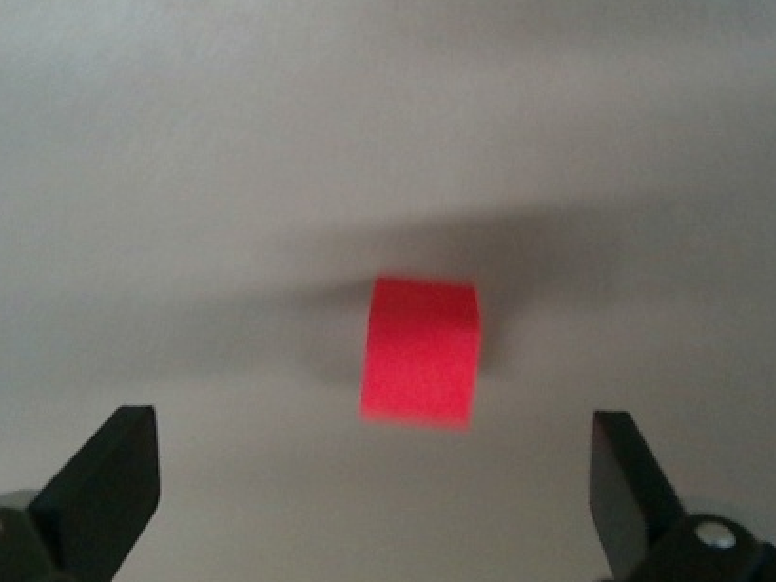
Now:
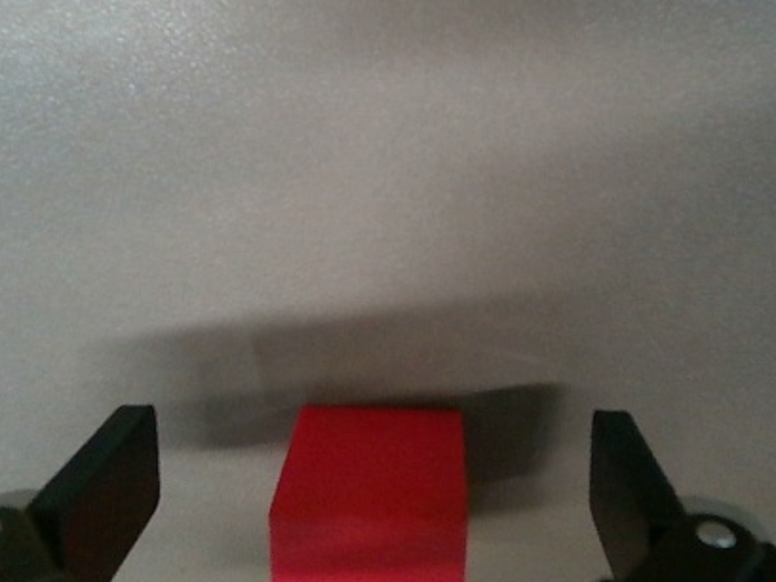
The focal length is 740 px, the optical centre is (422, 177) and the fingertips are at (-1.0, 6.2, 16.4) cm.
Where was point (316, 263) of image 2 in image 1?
[385, 191]
